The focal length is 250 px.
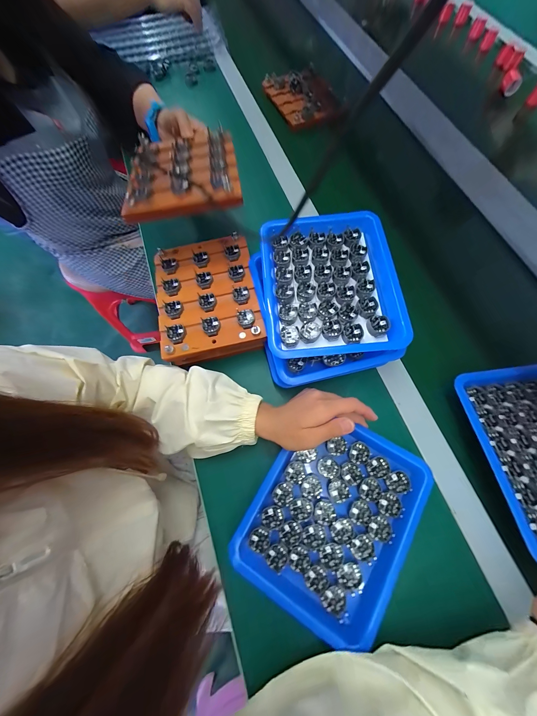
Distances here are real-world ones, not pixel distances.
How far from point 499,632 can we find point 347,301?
377 millimetres

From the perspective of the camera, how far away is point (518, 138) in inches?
34.12

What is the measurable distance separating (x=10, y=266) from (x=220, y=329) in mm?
1475

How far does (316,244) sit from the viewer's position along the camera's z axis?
1.201 ft

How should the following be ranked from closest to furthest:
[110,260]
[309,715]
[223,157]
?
[309,715] → [223,157] → [110,260]

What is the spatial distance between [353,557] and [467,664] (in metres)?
0.11

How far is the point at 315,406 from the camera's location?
286 millimetres

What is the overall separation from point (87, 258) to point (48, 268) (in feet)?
2.73

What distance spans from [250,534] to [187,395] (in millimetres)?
187

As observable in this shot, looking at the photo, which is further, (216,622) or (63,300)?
(63,300)

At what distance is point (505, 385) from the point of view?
0.34 metres

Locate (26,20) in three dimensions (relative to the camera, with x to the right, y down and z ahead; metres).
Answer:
(-0.330, -0.460, 0.340)

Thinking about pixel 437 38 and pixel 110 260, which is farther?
pixel 437 38

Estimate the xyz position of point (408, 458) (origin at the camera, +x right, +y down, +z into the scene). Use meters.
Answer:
(0.176, 0.126, 0.312)

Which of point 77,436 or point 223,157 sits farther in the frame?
point 223,157

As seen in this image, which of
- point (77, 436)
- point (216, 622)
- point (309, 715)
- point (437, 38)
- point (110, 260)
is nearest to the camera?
point (77, 436)

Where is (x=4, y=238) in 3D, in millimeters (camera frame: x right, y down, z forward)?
(-1190, -539, 1123)

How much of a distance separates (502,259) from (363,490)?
4.730 ft

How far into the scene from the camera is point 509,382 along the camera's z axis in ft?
1.14

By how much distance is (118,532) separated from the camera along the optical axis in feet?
0.82

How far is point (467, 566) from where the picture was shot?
30.4 centimetres

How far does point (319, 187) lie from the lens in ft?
3.74

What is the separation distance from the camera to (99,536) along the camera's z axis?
0.24 m
